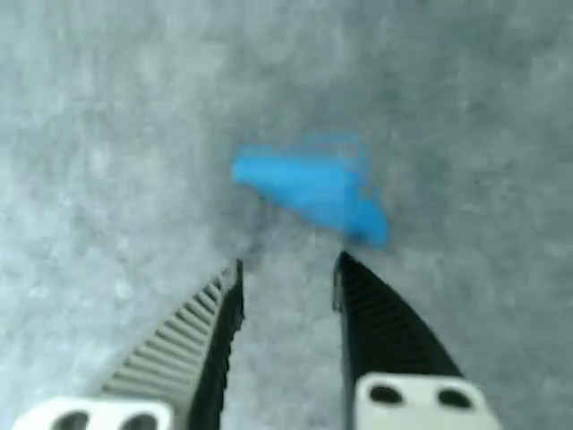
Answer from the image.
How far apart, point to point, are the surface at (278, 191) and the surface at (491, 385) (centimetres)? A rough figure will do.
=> 11
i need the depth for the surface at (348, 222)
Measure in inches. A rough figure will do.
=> 5
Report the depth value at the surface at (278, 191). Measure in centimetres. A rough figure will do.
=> 11
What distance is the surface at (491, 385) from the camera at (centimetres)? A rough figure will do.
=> 15
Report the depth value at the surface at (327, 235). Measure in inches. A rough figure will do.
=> 5
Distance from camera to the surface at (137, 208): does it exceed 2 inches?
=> yes
